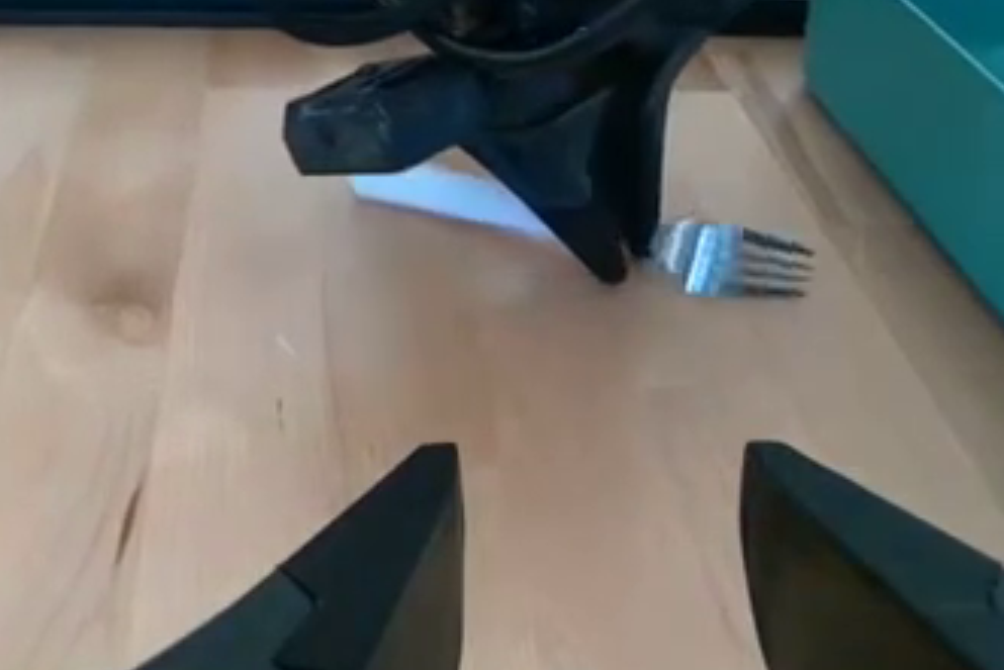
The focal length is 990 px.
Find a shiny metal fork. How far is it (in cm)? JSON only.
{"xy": [726, 259], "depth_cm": 34.6}
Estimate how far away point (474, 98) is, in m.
0.276
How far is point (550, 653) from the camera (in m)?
0.228
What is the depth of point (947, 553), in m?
0.079
